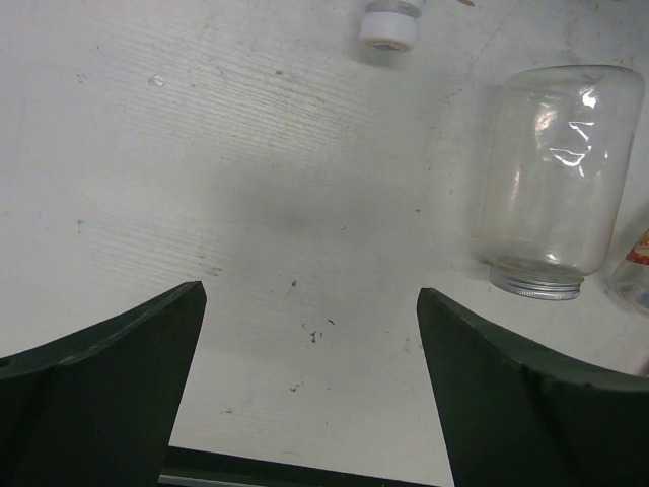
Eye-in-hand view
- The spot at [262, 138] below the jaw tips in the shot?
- no
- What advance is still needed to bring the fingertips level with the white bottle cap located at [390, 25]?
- 162 millimetres
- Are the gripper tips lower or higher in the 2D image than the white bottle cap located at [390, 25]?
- lower
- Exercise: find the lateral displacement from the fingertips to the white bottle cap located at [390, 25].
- 42 millimetres right
